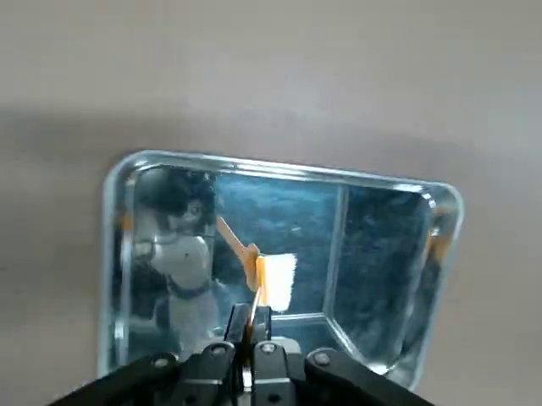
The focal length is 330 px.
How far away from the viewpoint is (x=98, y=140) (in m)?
0.210

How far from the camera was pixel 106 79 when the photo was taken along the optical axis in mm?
204

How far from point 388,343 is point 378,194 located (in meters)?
0.147

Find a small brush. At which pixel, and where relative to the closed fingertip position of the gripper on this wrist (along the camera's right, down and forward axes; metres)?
(273, 281), offset (0.009, -0.007, 0.045)

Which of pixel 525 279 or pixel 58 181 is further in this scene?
pixel 525 279

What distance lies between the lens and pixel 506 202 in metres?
0.305

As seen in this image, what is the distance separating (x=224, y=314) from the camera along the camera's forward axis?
0.852 feet

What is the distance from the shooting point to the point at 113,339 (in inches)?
9.07

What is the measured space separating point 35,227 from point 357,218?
23.2 centimetres

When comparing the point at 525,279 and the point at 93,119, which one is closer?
the point at 93,119

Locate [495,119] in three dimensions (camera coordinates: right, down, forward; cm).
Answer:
(19.4, -7.4, 28.2)

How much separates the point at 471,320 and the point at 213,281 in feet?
0.866

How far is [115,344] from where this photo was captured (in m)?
0.233

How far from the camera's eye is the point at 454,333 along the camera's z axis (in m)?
0.327

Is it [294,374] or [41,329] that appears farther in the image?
[41,329]

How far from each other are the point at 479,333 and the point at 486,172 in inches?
6.64

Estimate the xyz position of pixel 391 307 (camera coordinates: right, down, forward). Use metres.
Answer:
(0.109, 0.094, 0.299)

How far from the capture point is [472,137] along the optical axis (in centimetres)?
28.0
